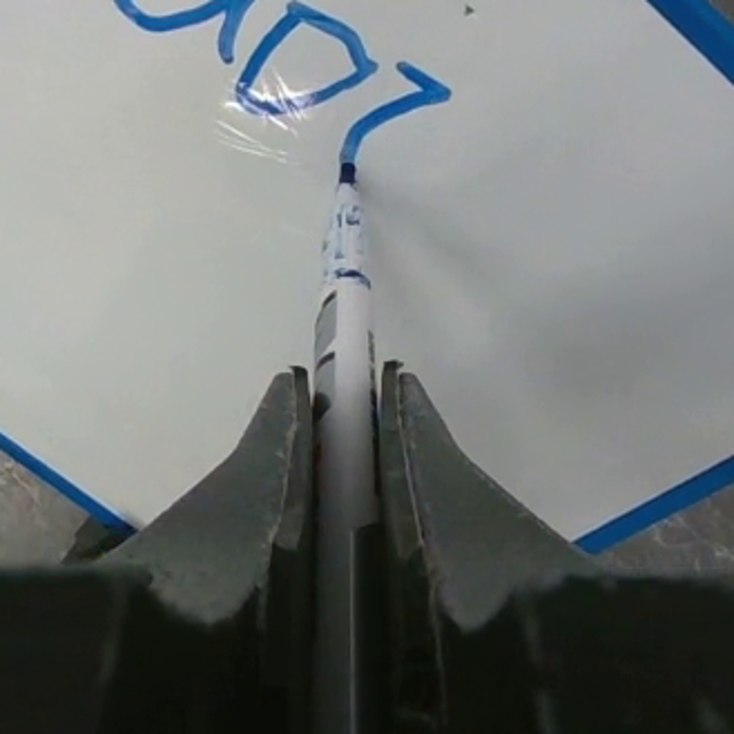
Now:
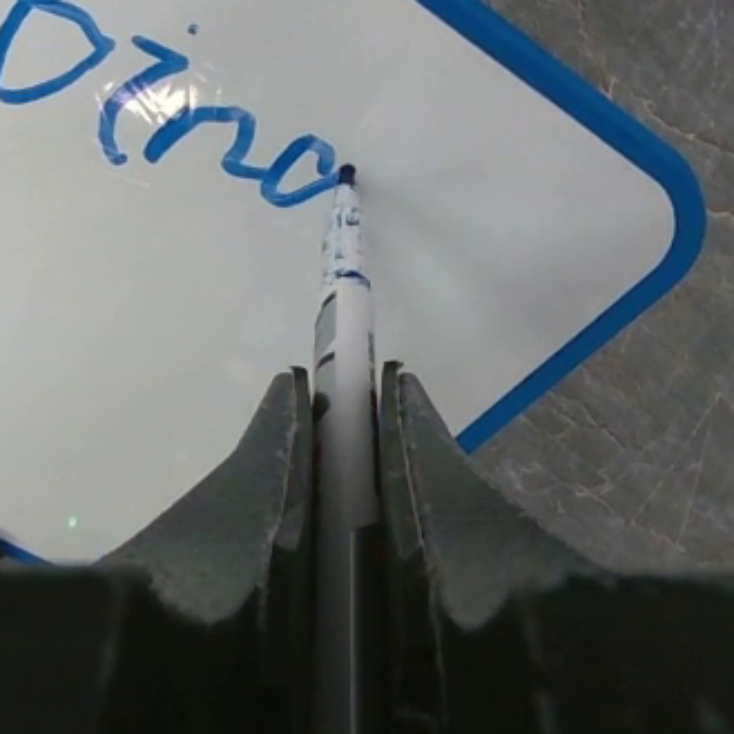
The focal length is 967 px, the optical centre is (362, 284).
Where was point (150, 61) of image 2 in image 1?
[410, 88]
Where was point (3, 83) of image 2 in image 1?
[252, 92]
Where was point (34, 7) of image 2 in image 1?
[303, 22]
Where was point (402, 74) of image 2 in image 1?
[677, 126]
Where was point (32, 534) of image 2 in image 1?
hidden
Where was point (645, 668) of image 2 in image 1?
on the gripper
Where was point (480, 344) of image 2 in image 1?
[697, 406]
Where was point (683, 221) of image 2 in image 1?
out of view
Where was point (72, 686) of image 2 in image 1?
on the gripper
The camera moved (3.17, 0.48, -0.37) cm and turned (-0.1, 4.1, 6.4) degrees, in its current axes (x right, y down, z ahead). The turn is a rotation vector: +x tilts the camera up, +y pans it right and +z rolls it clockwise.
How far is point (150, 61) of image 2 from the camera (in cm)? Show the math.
Match in image 1: (410, 88)
Lens distortion: small
With the camera's turn undone = (410, 88) rotated by (0.1, -4.1, -6.4) degrees = (319, 86)
Parallax in x = 319 - 150 = 169 px
Pixels from centre = 319 - 362 = -43 px
Depth = (focal length × move right - pixels from centre × move ahead) / parallax = (967 × 3.17 - (-43) × (-0.37)) / 169 = (3065.39 - 15.91) / 169 = 3049.48 / 169 = 18.0 cm
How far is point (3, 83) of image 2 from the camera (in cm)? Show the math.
Match in image 1: (252, 92)
Lens distortion: small
With the camera's turn undone = (252, 92) rotated by (0.1, -4.1, -6.4) degrees = (160, 106)
Parallax in x = 160 - 3 = 157 px
Pixels from centre = 160 - 362 = -202 px
Depth = (focal length × move right - pixels from centre × move ahead) / parallax = (967 × 3.17 - (-202) × (-0.37)) / 157 = (3065.39 - 74.74) / 157 = 2990.65 / 157 = 19.0 cm
